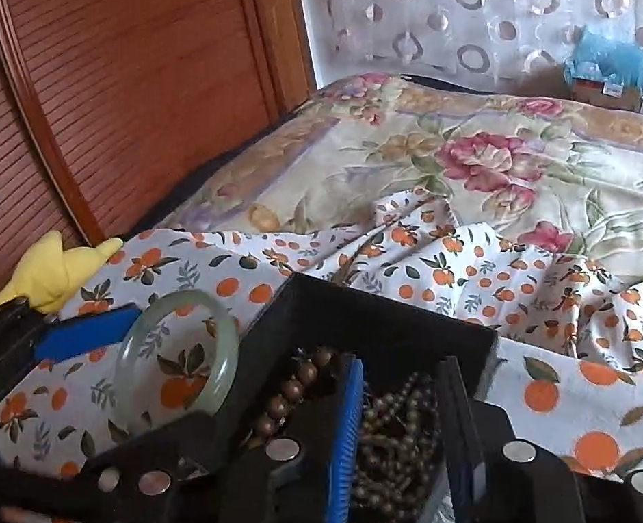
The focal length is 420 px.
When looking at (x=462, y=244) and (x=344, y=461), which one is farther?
(x=462, y=244)

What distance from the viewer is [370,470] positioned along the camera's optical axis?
0.654 ft

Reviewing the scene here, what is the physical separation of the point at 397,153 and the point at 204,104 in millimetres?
541

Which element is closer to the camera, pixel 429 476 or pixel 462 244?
pixel 429 476

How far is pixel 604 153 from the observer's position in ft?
2.757

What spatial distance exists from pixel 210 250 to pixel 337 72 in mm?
2044

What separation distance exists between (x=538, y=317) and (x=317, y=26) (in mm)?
2019

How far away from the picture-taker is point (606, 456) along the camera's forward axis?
0.569 feet

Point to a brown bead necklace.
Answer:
(395,441)

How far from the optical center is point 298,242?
747 mm

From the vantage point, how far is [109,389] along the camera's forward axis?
0.298m

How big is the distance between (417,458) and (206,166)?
1.002m

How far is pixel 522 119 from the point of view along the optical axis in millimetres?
1014

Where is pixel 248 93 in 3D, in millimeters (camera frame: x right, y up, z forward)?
(-234, 499, 1189)

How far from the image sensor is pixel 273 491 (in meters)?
0.070

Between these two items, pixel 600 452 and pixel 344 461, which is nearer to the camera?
pixel 344 461

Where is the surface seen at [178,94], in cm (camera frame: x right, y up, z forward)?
(-38.2, 42.1, 98.7)

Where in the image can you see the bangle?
(224, 352)

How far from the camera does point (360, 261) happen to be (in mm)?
671
